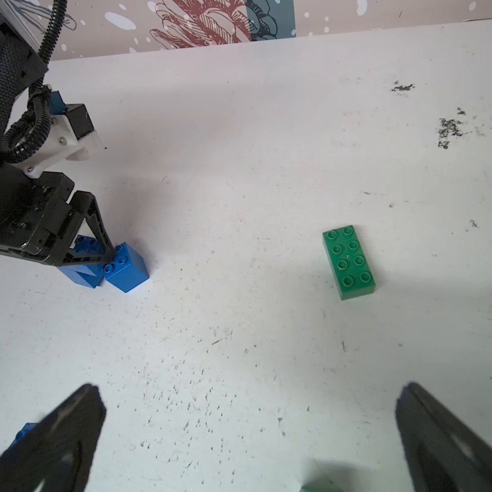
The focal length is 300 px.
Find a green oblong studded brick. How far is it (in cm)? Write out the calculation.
Position in the image: (348, 262)
Endpoints: (338, 228), (359, 295)
Span in pixels = sqrt((359 - 338)^2 + (295 - 228)^2) = 70 px
Real span: about 6.5 cm
Distance = focal length * real span / span in pixels = 300 * 6.5 / 70 = 27.9 cm
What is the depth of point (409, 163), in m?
0.354
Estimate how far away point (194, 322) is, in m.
0.316
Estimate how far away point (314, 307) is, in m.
0.296
